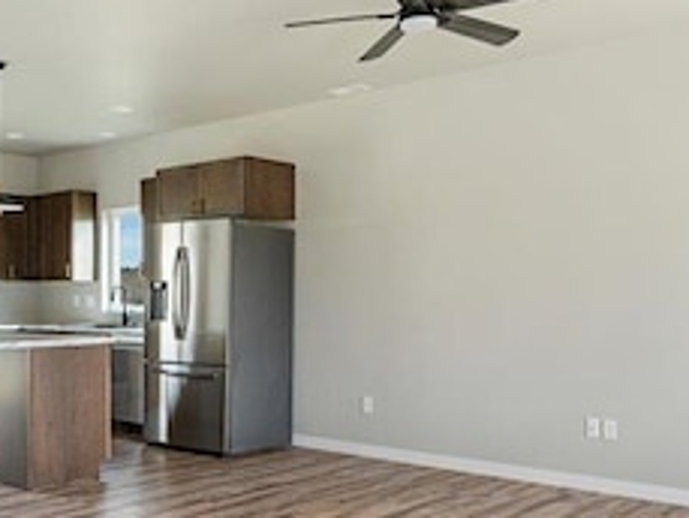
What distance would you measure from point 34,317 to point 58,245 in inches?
45.0

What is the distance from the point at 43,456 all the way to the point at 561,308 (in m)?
3.48

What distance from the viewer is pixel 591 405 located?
586 cm

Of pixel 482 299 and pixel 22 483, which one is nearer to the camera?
pixel 22 483

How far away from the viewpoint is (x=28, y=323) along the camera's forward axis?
925 cm

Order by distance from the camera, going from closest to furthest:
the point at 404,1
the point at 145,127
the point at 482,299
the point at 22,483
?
1. the point at 404,1
2. the point at 22,483
3. the point at 482,299
4. the point at 145,127

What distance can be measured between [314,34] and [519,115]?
1.63 metres

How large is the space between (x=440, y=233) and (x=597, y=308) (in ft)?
4.00

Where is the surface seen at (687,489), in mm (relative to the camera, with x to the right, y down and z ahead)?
(1958, 1368, 5516)

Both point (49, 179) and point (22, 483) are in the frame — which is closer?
point (22, 483)

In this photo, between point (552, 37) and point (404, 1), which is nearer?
point (404, 1)

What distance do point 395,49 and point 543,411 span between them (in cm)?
255

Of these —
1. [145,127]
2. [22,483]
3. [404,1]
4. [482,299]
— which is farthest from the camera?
[145,127]

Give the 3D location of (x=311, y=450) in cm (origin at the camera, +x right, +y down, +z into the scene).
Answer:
(-30, 155, 705)

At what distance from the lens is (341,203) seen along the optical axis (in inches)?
278

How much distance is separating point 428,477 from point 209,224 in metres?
2.50

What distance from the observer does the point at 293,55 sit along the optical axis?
227 inches

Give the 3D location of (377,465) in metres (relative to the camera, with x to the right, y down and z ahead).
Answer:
(0.20, 1.53, 6.51)

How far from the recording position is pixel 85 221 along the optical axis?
8.73m

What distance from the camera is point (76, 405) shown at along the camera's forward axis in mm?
5532

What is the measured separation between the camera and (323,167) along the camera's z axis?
7170 mm

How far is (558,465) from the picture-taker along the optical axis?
5.97 m

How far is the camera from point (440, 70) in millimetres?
6373
